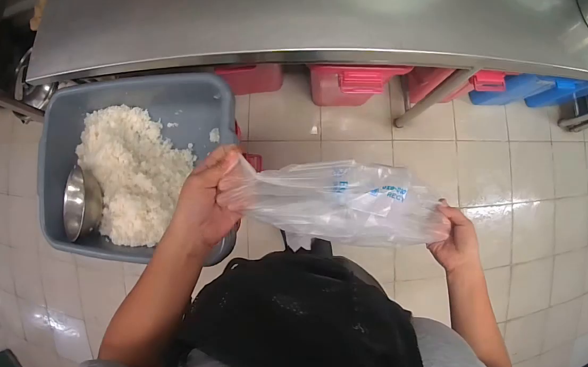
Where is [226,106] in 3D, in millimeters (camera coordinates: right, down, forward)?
(-128, -142, 597)

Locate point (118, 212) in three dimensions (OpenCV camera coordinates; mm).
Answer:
(-374, 70, 624)

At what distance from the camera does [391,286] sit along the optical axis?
1313 mm

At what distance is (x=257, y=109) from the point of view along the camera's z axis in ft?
4.49

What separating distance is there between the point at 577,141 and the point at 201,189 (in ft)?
6.27

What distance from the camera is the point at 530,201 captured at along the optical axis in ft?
4.23

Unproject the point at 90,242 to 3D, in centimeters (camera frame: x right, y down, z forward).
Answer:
(-47.0, 14.7, 64.2)

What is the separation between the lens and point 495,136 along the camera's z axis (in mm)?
1313

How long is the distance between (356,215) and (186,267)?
0.21 metres

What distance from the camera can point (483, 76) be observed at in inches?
31.83

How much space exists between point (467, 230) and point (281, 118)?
3.360 ft

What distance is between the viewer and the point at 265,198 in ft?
1.25

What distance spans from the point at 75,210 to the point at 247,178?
563 mm

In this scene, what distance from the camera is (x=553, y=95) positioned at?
46.53 inches

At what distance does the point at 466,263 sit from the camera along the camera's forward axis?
43.2 centimetres

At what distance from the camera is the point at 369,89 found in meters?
0.82
